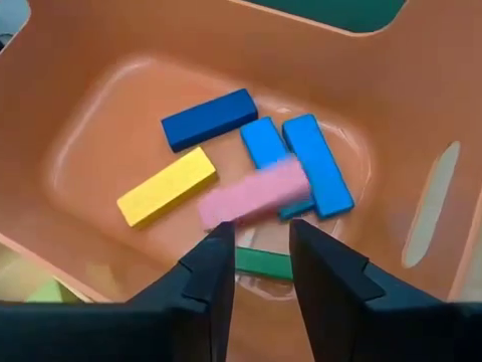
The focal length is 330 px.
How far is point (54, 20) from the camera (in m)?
0.23
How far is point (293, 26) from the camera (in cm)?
21.0
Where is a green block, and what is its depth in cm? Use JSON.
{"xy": [267, 264], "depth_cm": 20.7}
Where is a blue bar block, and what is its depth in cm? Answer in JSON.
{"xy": [221, 115], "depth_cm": 24.7}
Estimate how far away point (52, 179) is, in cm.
25.8
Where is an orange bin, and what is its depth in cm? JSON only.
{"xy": [38, 140], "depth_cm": 24.7}
